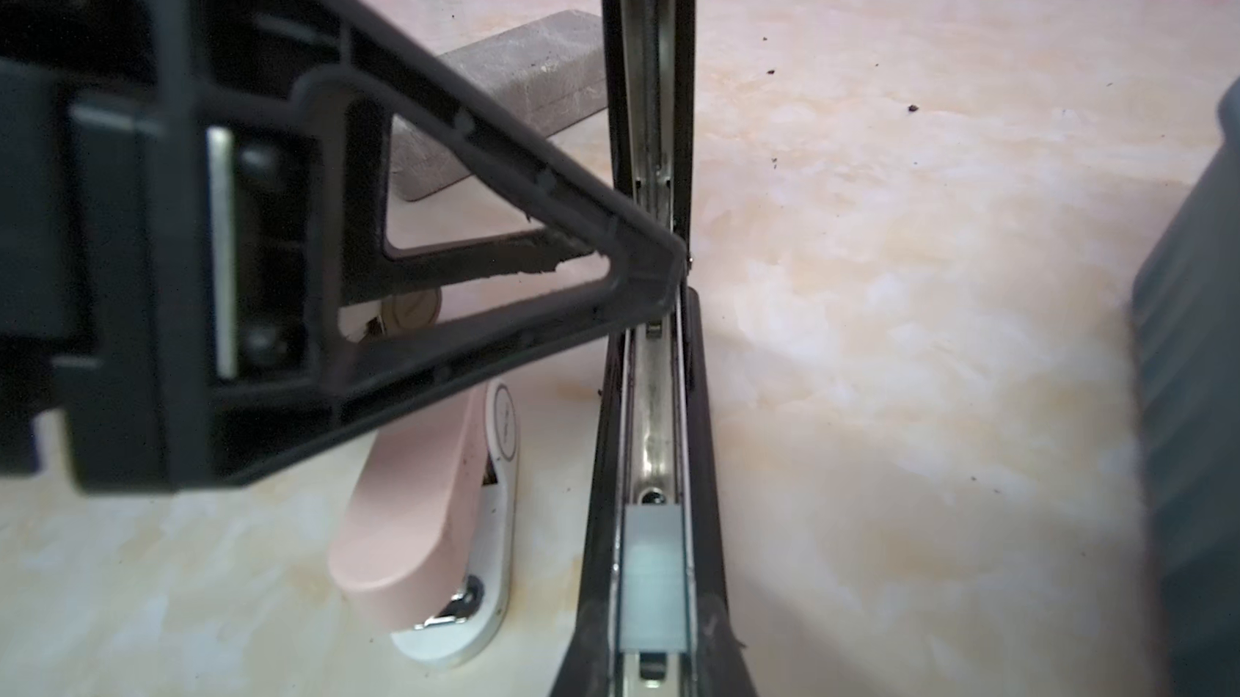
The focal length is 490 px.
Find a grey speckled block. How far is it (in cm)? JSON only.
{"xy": [535, 66], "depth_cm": 25.7}
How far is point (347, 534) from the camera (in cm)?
9.8
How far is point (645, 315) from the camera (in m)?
0.10
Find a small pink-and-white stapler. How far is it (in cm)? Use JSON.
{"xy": [423, 543], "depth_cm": 9.5}
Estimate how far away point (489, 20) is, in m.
0.42
